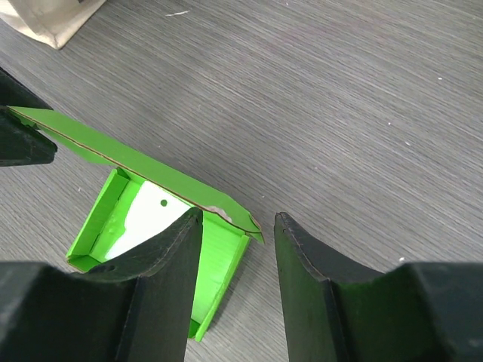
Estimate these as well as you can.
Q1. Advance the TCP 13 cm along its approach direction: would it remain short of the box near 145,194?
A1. no

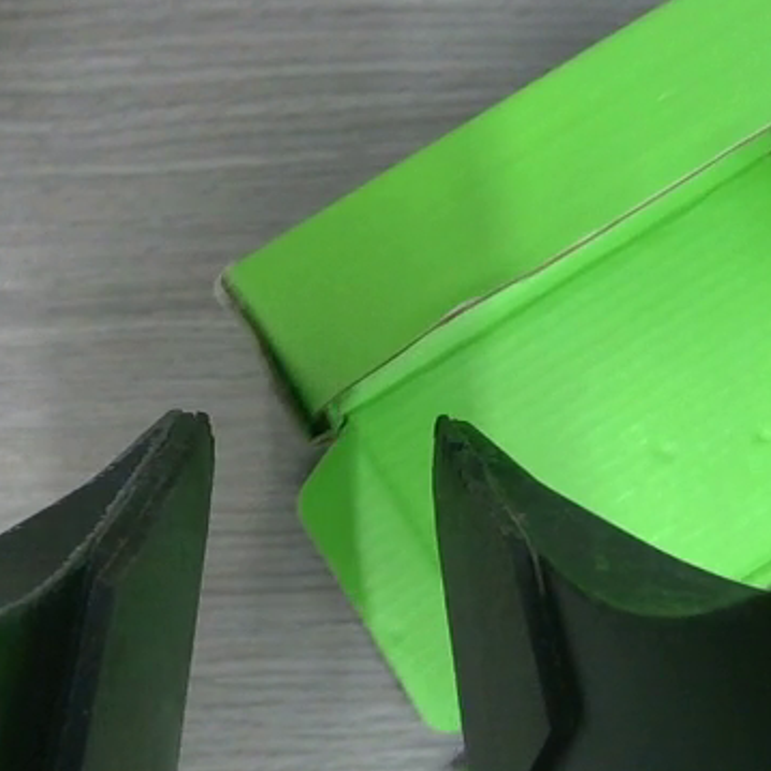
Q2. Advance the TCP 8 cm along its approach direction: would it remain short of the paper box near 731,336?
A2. no

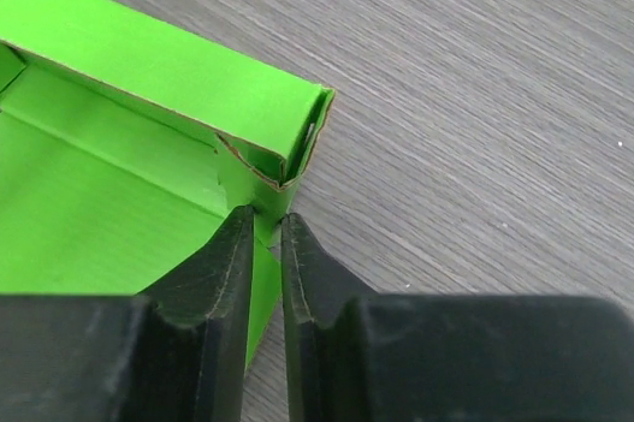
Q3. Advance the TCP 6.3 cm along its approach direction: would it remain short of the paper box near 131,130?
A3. no

